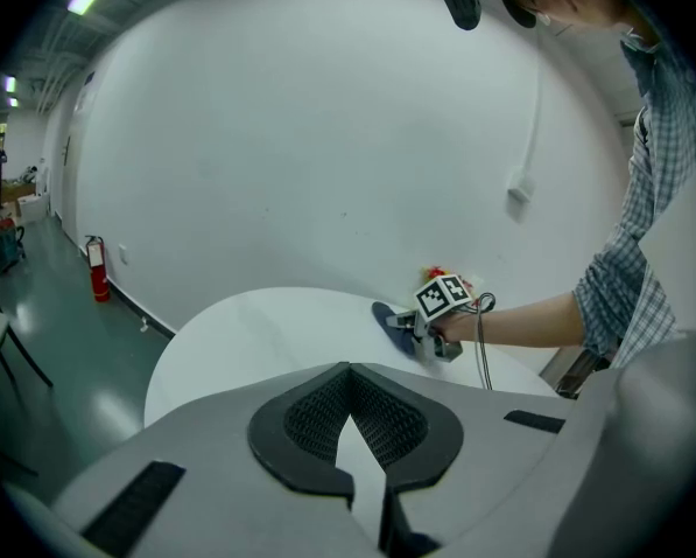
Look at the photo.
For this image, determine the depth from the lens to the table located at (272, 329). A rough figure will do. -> The camera sees the table located at (272, 329) at a depth of 30 cm.
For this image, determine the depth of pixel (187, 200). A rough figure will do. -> The camera sees pixel (187, 200) at a depth of 50 cm.
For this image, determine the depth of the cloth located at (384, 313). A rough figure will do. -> The camera sees the cloth located at (384, 313) at a depth of 47 cm.
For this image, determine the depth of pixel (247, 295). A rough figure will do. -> The camera sees pixel (247, 295) at a depth of 35 cm.
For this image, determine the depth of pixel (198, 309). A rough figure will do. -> The camera sees pixel (198, 309) at a depth of 67 cm.
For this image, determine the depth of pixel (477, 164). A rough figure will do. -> The camera sees pixel (477, 164) at a depth of 43 cm.
